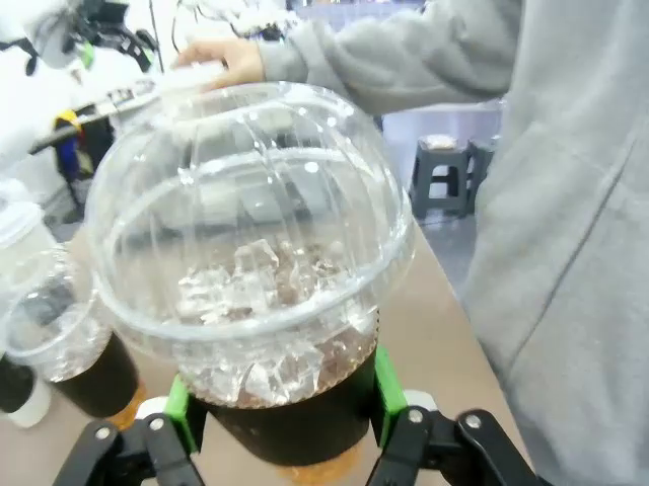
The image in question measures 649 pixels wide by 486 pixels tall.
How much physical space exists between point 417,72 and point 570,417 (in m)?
0.350

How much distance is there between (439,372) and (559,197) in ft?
0.595

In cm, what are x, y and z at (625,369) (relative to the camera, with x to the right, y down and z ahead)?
(19.4, 7.6, 17.1)

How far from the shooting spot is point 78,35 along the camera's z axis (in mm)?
349

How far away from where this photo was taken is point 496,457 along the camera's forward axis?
7.3 cm

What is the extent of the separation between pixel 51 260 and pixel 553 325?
36.3 centimetres

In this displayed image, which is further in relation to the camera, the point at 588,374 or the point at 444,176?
the point at 444,176

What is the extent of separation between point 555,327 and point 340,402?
22.3 cm

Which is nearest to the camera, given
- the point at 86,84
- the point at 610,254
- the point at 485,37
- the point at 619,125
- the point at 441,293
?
the point at 619,125

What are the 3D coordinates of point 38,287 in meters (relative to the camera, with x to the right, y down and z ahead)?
(-0.181, 0.023, 0.180)

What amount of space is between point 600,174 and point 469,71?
200 millimetres

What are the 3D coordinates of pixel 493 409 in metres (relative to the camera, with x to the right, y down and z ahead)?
(0.142, 0.135, 0.269)

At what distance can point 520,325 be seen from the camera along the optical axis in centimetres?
27.7

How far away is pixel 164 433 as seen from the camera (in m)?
0.083

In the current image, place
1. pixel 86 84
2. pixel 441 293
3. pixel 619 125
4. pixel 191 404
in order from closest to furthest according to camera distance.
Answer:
1. pixel 191 404
2. pixel 619 125
3. pixel 441 293
4. pixel 86 84

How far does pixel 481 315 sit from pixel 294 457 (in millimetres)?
280

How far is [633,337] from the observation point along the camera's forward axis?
0.166 metres

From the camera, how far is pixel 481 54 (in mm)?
314

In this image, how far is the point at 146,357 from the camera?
34.9 centimetres

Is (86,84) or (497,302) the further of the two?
(86,84)

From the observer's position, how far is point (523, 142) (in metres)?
0.262

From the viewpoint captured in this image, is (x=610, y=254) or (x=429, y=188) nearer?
(x=610, y=254)

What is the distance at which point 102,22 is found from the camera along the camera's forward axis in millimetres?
377
